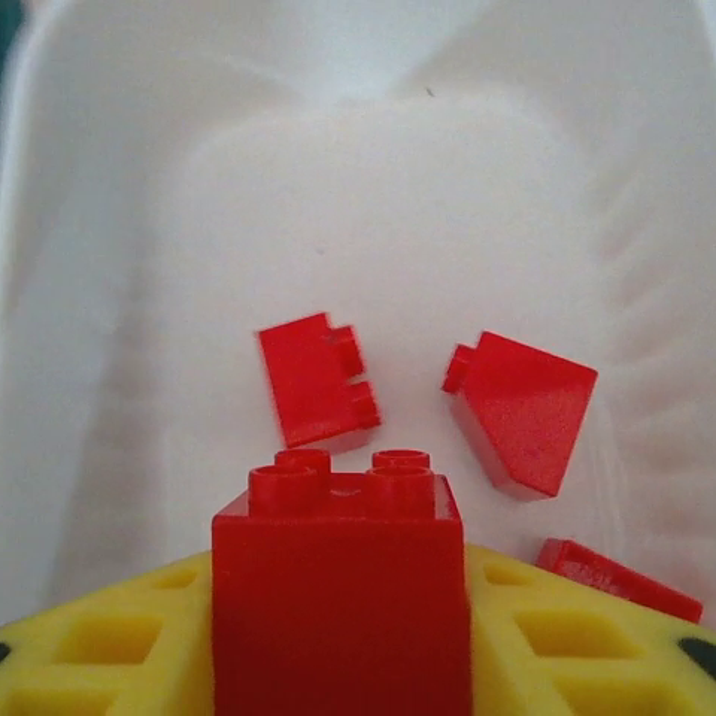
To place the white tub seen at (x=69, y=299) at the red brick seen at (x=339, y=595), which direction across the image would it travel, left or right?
right
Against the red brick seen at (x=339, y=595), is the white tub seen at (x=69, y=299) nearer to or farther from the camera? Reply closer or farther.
farther
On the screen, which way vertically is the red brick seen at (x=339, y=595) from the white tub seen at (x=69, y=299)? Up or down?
down
